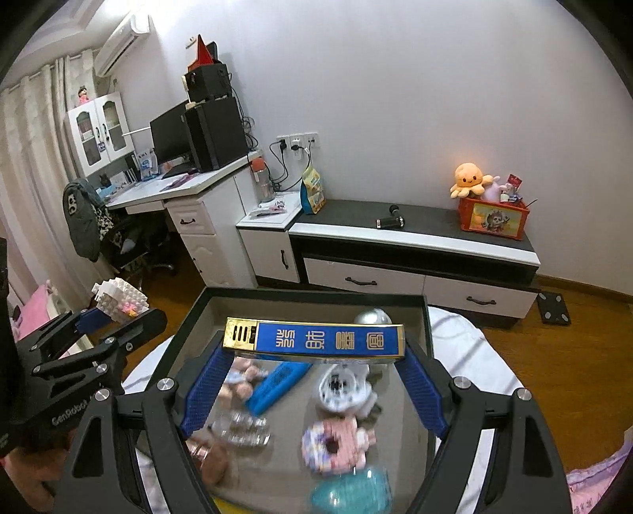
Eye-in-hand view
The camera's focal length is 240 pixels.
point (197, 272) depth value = 1709 mm
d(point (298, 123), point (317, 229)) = 587 mm
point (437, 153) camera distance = 946 mm
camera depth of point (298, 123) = 1111 mm
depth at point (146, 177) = 1702 mm
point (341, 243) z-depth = 1092 mm
